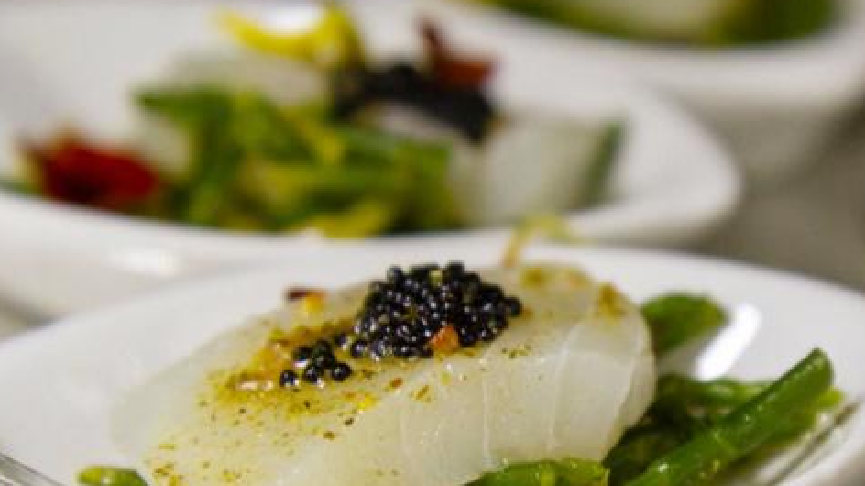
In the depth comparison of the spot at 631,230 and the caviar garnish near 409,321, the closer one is the caviar garnish near 409,321.
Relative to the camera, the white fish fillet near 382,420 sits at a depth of 0.192 m.
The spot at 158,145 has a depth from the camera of 0.286 m.
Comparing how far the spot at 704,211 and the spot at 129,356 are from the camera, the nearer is the spot at 129,356.
